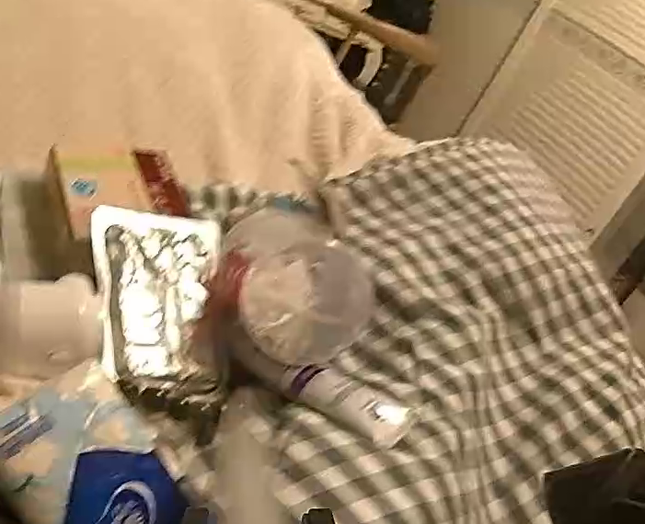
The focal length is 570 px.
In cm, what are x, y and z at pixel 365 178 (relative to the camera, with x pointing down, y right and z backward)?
(-6.4, 3.4, -43.2)

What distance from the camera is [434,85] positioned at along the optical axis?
100.99 inches

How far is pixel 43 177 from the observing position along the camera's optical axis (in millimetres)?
299

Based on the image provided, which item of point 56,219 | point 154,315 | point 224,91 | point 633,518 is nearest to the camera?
point 633,518

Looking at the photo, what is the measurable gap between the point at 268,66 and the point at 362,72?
189.9 cm

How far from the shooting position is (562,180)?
82.70 inches

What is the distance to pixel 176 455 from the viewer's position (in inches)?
8.32

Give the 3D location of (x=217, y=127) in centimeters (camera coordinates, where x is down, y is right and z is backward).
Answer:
(-10.9, -8.0, -43.9)

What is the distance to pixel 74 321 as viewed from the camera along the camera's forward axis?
203mm

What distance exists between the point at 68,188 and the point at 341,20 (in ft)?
5.33

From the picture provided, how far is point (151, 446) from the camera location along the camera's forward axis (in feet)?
0.59

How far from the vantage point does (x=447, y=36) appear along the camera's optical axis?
8.274 feet

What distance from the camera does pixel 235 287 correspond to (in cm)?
26.4

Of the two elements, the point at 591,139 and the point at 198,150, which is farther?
the point at 591,139

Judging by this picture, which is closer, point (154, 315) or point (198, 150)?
point (154, 315)

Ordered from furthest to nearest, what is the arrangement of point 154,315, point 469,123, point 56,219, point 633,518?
point 469,123, point 56,219, point 154,315, point 633,518

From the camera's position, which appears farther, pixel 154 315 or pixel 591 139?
pixel 591 139

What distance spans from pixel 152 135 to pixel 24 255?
0.16 m

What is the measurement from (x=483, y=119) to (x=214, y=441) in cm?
237.9

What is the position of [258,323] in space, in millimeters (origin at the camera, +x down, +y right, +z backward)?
(27, -29, -251)

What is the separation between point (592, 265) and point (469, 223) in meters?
0.10

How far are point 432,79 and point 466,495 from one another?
257.4 cm

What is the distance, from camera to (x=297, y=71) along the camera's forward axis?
22.97 inches
